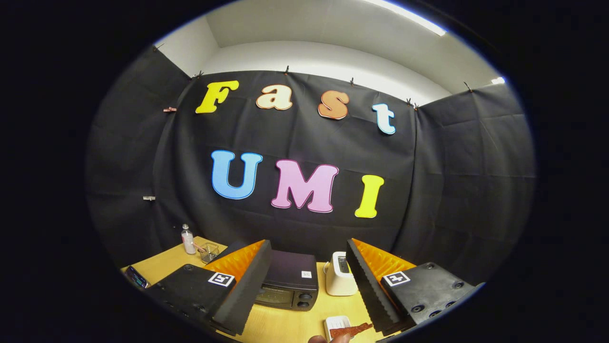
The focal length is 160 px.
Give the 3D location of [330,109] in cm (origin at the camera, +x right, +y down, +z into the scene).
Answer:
(13.3, -49.0, 88.3)

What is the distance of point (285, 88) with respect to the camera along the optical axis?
855mm

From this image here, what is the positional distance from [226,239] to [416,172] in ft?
4.57

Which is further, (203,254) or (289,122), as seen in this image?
(289,122)

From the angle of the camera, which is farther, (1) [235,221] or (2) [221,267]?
(1) [235,221]

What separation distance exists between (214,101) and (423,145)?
1.55 m

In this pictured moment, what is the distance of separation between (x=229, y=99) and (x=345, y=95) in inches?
30.62

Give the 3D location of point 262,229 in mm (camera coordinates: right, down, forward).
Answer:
(-273, 345, 836)

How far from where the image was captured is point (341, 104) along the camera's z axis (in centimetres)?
89.2

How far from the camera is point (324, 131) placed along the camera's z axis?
879 mm

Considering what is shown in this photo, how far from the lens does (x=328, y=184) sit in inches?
34.42

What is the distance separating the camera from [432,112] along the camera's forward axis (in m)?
0.86

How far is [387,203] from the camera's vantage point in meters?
0.92

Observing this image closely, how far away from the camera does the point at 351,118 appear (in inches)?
35.45

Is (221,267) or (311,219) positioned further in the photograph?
(311,219)

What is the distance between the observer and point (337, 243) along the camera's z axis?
869mm

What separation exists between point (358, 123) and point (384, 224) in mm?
779
